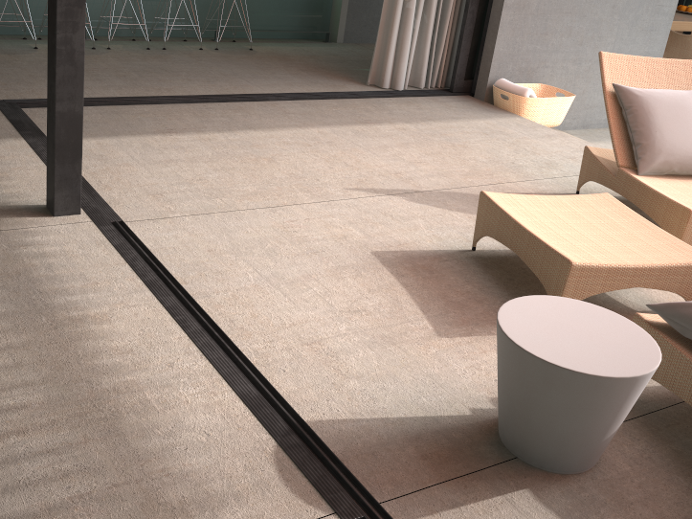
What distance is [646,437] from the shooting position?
2.82 m

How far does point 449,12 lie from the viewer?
22.6 feet

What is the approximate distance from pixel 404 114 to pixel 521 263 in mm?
2581

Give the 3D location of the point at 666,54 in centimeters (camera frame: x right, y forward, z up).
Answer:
(377, 1004, 242)

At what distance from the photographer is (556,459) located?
2.54 metres

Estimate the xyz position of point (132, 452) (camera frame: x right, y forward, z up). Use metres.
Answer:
(-0.59, 2.34, -0.53)

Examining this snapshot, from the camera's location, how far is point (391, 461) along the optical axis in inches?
98.9

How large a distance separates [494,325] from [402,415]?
0.81 metres

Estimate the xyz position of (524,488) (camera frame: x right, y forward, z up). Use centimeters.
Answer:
(51, 249, -65)

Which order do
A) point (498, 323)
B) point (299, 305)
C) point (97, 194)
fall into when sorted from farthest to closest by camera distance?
1. point (97, 194)
2. point (299, 305)
3. point (498, 323)

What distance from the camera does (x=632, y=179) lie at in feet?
15.0

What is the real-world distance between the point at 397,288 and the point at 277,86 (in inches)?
132

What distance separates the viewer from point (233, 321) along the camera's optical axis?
3.12 metres

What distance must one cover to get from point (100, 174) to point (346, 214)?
50.6 inches

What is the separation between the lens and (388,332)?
10.5ft

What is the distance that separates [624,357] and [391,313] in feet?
3.57

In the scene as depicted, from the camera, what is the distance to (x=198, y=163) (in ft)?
15.3

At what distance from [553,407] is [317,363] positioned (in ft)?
2.78

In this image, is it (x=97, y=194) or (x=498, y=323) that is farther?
(x=97, y=194)

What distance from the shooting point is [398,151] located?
5391 mm

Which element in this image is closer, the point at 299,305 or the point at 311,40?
the point at 299,305

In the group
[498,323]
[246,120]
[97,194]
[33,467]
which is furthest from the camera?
[246,120]

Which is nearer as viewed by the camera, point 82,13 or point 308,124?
point 82,13
